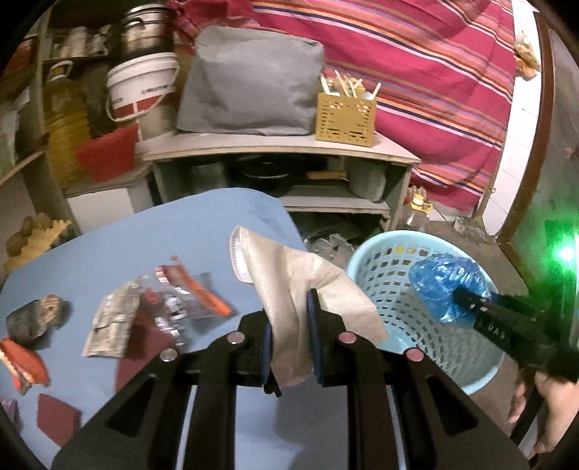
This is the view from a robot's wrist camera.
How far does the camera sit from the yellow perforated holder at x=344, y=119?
I'd estimate 0.508m.
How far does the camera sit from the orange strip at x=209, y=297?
I'd estimate 0.202m.
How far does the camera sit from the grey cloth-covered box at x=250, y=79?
I'd estimate 0.487m.
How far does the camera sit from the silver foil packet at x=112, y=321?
I'd estimate 0.159m.
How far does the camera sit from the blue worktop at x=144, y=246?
I'd estimate 0.300m.
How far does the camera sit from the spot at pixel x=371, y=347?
I'd estimate 0.067m.
